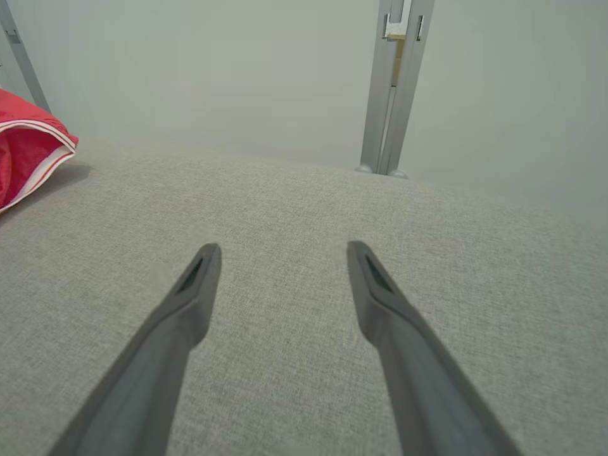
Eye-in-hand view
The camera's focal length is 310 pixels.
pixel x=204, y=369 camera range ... 6 inches
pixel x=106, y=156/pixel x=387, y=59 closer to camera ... Pixel x=106, y=156
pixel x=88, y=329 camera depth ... 7 inches
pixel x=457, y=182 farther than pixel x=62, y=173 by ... 11 inches
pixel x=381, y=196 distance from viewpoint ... 12 inches
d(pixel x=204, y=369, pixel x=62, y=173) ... 13 inches
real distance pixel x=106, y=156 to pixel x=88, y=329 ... 11 inches
